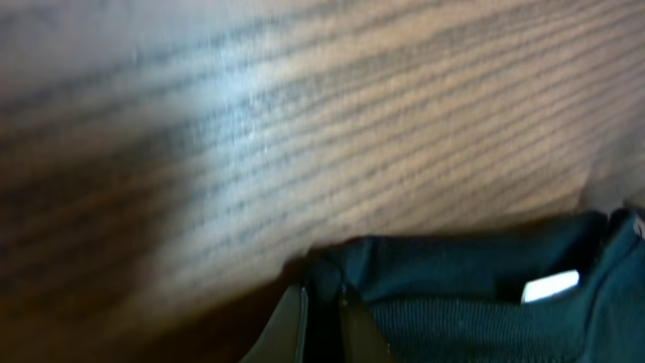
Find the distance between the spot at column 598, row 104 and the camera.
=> 7.1 inches or so.
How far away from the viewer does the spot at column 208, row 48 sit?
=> Approximately 3.3 inches.
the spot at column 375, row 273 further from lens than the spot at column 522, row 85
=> no
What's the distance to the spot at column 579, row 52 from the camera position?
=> I'd say 6.6 inches.
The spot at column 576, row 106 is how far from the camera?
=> I'd say 6.7 inches.
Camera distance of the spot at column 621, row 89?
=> Roughly 7.6 inches.
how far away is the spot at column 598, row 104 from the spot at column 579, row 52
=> Straight line: 1.3 inches.
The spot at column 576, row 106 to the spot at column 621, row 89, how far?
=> About 2.0 inches apart.
